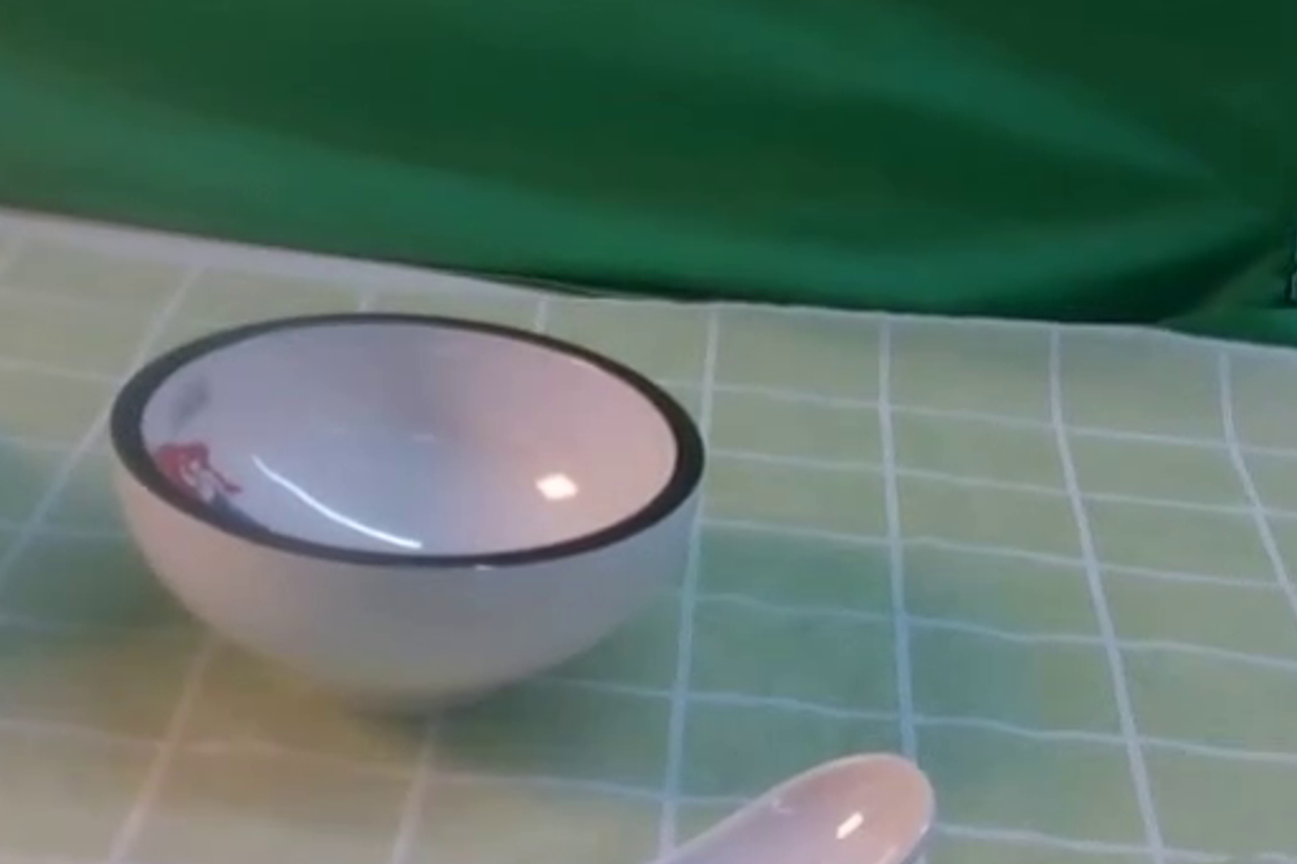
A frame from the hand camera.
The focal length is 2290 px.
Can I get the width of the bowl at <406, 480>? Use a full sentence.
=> The estimated width of the bowl at <406, 480> is 0.097 m.
